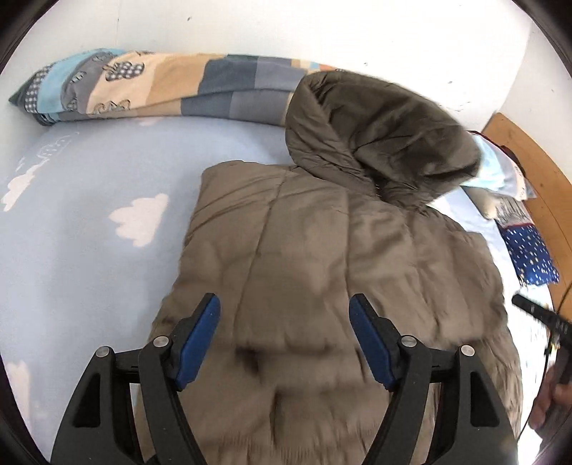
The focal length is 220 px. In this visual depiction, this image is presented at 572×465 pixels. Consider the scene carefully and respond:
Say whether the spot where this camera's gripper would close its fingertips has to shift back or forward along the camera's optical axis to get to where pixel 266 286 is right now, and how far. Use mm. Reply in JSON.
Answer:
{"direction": "forward", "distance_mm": 38}

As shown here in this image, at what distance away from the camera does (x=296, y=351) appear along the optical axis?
14.2cm

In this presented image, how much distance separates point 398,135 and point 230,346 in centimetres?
29.1

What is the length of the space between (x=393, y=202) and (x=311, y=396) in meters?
0.294

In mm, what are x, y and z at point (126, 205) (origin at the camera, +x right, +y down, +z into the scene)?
(-204, -44, 227)

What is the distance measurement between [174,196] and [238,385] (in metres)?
0.232

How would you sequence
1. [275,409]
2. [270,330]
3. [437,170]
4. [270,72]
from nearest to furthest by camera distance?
[275,409]
[270,330]
[437,170]
[270,72]

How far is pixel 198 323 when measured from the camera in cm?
8.3

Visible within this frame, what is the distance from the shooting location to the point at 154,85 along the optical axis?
0.349 meters

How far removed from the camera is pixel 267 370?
0.130 metres

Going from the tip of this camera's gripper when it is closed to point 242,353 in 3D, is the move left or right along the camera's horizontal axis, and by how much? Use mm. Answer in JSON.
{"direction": "left", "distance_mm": 29}

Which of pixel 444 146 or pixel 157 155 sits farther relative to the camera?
pixel 157 155

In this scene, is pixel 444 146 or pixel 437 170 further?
pixel 437 170

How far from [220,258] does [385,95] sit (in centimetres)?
24.4

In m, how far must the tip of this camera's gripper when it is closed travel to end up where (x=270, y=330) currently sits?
0.036

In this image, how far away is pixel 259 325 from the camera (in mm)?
149

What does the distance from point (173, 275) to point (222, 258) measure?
0.219 feet

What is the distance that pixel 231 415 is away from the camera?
10.5 cm

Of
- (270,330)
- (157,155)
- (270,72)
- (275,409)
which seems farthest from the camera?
(270,72)

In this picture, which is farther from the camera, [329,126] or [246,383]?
[329,126]

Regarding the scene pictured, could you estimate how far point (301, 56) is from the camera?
2.157 ft

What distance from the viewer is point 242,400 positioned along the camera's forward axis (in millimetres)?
114

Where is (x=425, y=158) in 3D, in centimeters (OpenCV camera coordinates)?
(19.2, -11.1, 24.4)

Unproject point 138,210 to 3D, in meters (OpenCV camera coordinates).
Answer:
(-0.182, -0.036, 0.228)

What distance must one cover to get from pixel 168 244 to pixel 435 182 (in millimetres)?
376

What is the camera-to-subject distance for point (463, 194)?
1.798ft

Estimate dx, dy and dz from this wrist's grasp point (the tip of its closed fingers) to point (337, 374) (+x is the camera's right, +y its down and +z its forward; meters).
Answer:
(0.039, 0.064, 0.006)
